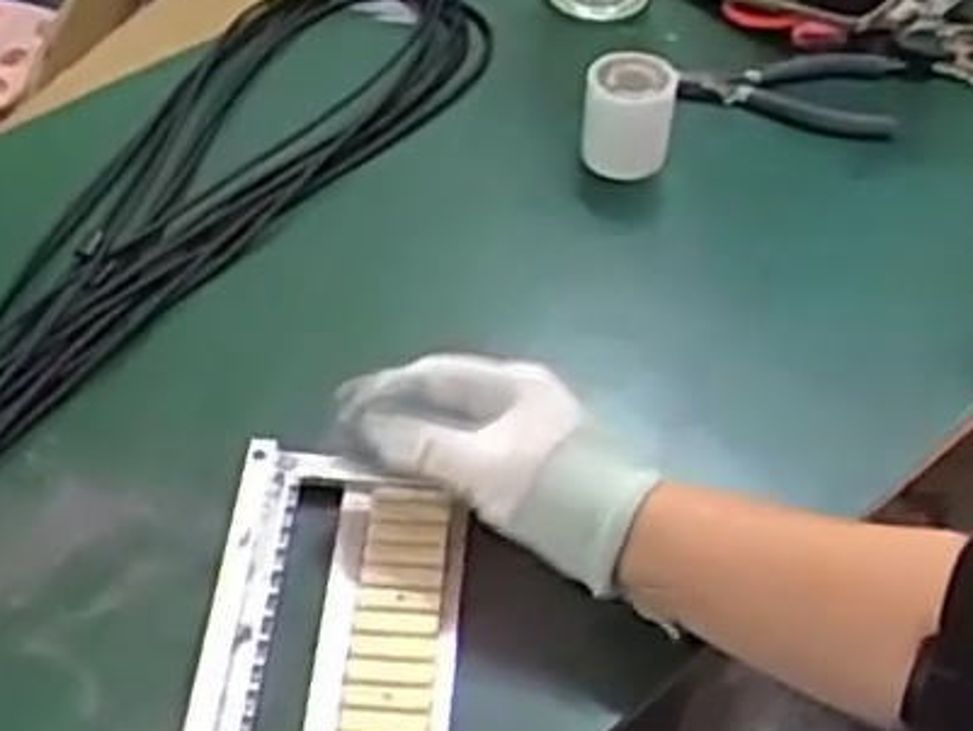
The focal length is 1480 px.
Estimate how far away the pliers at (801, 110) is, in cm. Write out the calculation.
Opposite edges: (678, 97), (897, 121)
Physical span parallel to the image plane ≈ 13.0 cm
Span in pixels = √((897 - 678)² + (121 - 97)²) = 220 px
Depth = focal length × physical span / span in pixels = 1480 × 13.0 / 220 = 87.5 cm
